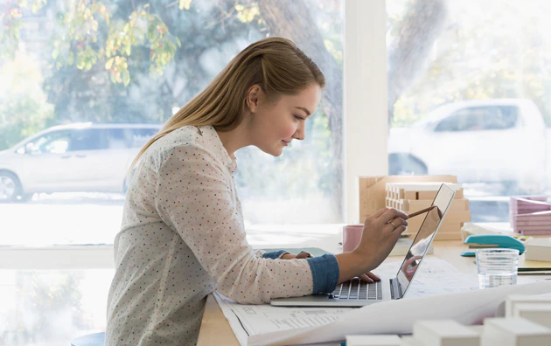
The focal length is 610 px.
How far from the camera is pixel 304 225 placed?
288cm

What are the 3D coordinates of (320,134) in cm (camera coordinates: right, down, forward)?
(21, -19, 289)

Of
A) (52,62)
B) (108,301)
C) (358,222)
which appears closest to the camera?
(108,301)

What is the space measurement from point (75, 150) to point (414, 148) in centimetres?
160

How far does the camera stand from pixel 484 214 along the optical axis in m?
2.92

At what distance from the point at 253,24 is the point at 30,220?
1.39 meters

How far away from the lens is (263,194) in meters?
2.87

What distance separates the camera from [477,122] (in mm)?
2865

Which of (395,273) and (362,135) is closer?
(395,273)

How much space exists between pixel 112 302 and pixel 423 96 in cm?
205

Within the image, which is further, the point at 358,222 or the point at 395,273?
the point at 358,222

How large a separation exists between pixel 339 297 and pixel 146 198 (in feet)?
1.32

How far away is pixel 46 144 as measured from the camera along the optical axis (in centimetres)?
282

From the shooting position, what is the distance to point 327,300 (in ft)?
3.31

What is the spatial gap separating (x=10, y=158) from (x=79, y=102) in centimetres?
42

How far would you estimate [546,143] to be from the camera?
2.87 meters

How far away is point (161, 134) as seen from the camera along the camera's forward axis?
125 centimetres

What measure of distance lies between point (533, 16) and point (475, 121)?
562 mm

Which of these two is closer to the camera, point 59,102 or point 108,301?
point 108,301

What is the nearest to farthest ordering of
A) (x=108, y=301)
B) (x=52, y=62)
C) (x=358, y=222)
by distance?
1. (x=108, y=301)
2. (x=358, y=222)
3. (x=52, y=62)

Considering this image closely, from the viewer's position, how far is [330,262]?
107 cm

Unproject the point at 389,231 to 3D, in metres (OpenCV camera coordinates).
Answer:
(0.21, 0.11, 1.10)

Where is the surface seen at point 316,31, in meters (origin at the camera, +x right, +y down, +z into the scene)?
(0.19, -0.67, 2.85)
